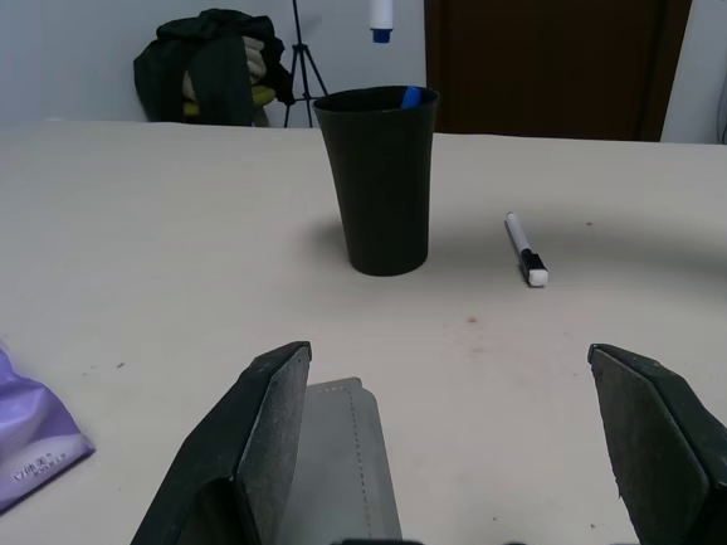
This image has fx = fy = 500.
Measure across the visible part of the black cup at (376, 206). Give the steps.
True span ≈ 13.5 cm
Endpoints: (376, 88), (376, 275)
Span in the image = 275 − 88 = 187 px
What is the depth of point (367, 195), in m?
0.322
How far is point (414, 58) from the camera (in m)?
2.318
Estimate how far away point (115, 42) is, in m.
1.503
